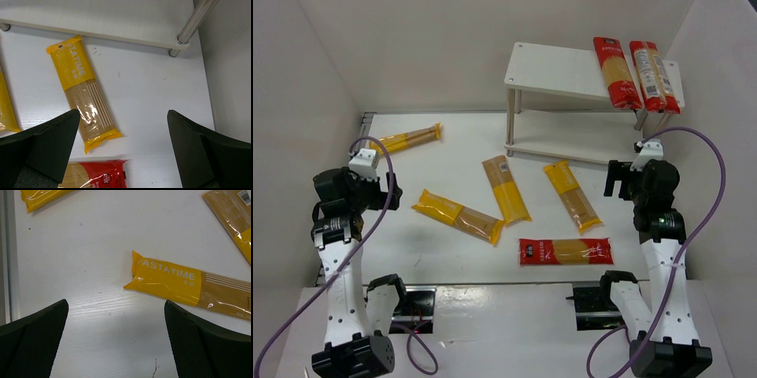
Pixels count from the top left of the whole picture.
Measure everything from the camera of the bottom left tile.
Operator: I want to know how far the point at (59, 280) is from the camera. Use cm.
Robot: Estimated at 36.2 cm.
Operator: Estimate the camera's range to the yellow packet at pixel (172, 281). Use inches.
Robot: 13.3 in, roughly.
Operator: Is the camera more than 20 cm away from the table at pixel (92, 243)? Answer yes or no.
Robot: Yes.
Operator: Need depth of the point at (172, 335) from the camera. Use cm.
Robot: Looks like 12.4 cm.
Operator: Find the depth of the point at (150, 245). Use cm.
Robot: I'd estimate 38.3 cm.
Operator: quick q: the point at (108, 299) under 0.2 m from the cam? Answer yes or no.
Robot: No.
